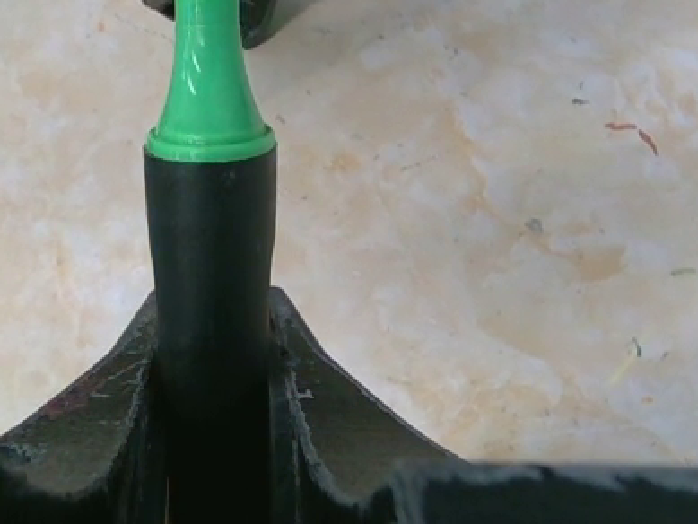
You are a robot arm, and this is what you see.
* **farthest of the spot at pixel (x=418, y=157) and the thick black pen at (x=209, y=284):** The spot at pixel (x=418, y=157)
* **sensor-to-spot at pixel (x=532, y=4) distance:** 13.9 inches
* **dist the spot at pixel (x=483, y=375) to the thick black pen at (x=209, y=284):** 9.1 inches
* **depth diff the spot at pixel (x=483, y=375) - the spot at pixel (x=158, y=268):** 8.5 inches
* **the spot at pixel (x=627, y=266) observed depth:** 12.3 inches
